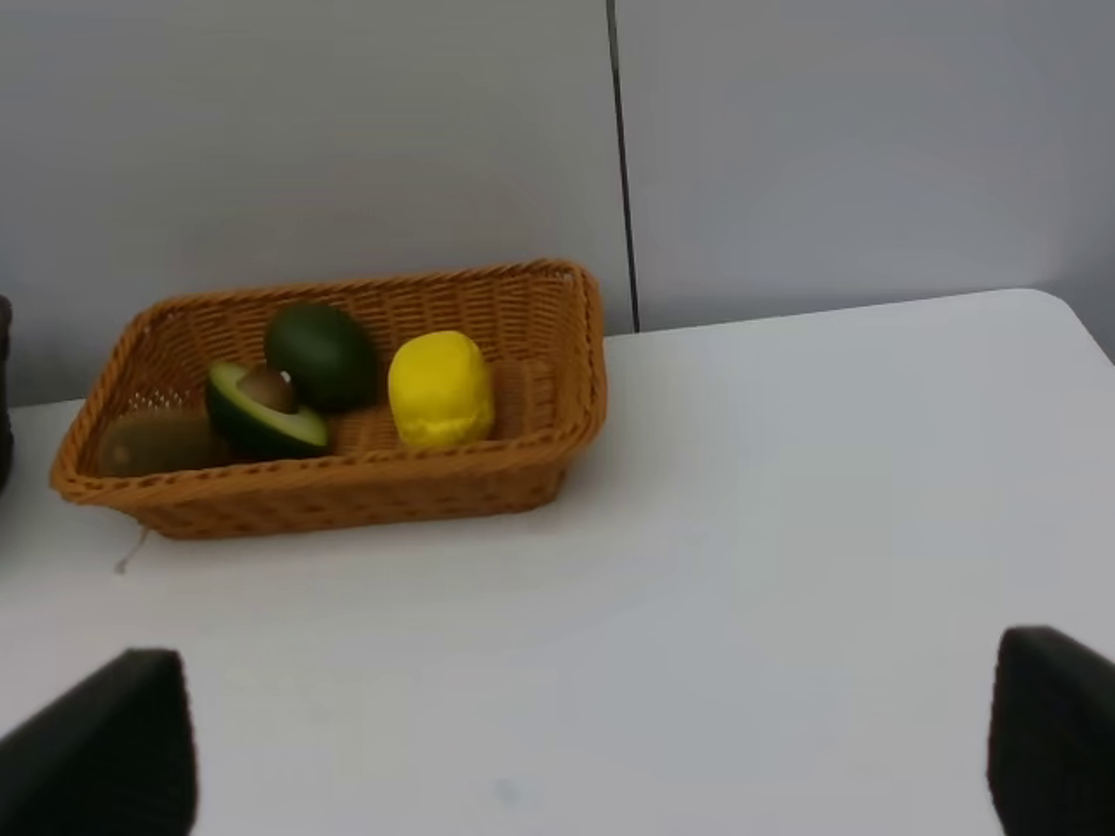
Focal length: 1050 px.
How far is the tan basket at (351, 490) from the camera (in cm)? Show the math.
Actual span ≈ 29.8 cm
Edge pixels: (67, 433), (606, 378)
Span in the image = √((606 - 67)² + (433 - 378)²) = 542 px
Distance = focal length × actual span / span in the image = 1050 × 29.8 / 542 = 57.7 cm
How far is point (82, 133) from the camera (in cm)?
63.8
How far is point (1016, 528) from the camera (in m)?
0.529
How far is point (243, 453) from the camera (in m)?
0.610
